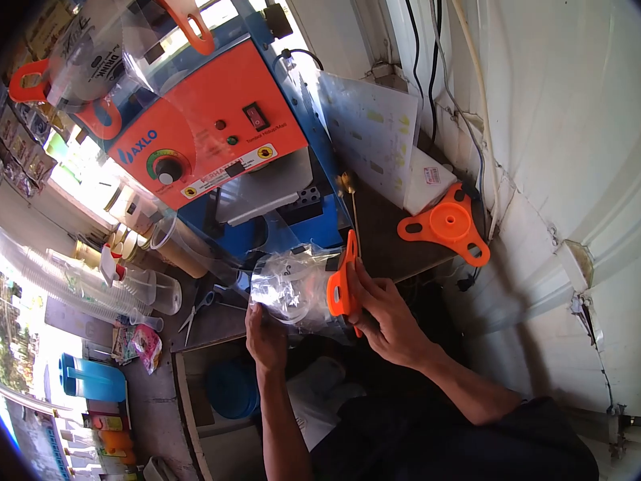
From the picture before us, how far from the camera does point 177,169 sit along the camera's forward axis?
226 mm

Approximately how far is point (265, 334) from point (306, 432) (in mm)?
317

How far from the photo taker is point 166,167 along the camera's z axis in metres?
0.223

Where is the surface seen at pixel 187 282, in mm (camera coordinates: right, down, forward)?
(-331, 101, 543)

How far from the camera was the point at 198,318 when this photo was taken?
47.0cm

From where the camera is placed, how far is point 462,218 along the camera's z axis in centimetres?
36.2

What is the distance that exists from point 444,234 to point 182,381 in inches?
25.48

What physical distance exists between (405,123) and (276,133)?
0.588 ft

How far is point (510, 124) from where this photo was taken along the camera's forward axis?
0.670 ft

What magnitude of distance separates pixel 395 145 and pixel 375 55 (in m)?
0.306

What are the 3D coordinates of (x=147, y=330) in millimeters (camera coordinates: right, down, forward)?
(-453, 228, 495)

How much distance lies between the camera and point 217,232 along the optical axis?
1.121 feet

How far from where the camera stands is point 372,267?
1.351 ft

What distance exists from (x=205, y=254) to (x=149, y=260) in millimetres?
222

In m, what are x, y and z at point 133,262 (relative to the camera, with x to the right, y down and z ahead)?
(-0.496, 0.056, 0.514)

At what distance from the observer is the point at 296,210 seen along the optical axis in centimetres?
49.5

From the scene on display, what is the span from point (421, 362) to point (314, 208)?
1.082 ft

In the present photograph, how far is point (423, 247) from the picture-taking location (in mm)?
378
